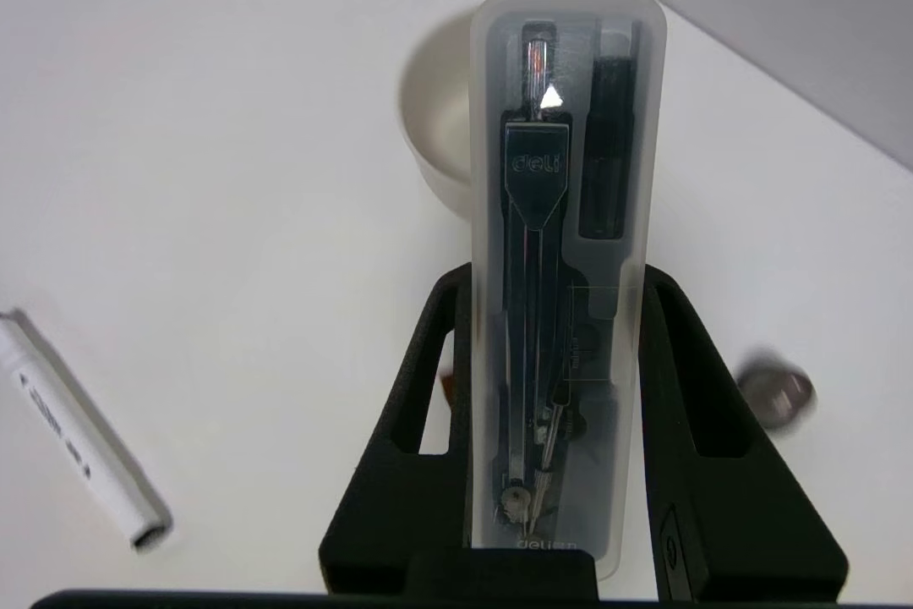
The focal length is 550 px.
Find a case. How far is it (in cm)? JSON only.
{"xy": [566, 56], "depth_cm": 11.4}
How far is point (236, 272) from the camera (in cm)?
31.3
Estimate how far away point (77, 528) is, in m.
0.260
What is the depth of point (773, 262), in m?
0.321
